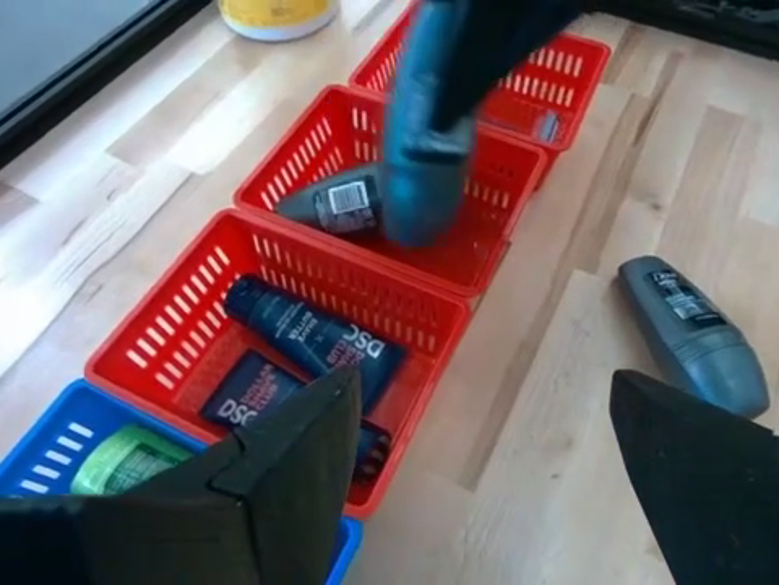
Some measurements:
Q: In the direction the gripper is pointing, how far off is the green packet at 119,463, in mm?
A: 91 mm from the fingertips.
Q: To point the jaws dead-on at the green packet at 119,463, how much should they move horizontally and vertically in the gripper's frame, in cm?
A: Move 15.0 cm to the left and 9.0 cm down.
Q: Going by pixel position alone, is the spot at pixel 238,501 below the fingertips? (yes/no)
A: Yes.
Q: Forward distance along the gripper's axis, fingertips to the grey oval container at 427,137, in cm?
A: 14.6 cm along the approach axis.
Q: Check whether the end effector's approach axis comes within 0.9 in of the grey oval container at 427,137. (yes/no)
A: no
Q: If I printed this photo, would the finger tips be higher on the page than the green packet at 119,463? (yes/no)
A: Yes.
